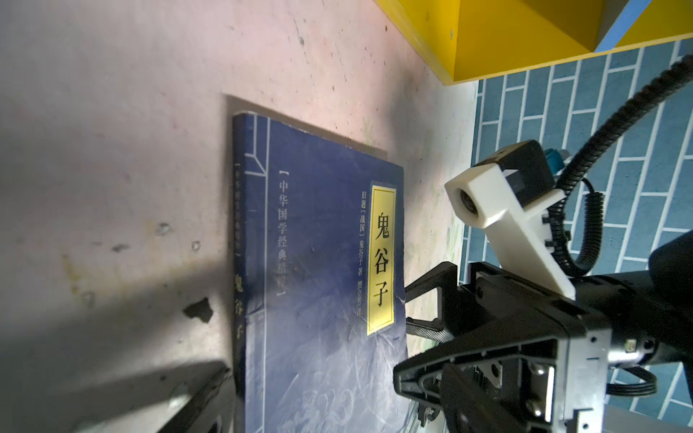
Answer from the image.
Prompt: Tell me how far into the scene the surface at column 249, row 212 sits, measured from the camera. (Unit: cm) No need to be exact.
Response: 8 cm.

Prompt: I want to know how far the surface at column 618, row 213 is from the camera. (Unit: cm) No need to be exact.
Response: 51 cm.

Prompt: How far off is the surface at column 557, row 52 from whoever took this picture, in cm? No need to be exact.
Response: 23 cm.

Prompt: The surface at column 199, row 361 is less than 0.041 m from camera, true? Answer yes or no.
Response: No.

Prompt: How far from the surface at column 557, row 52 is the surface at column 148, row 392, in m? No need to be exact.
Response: 0.37 m.

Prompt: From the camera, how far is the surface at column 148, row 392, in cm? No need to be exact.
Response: 7 cm.

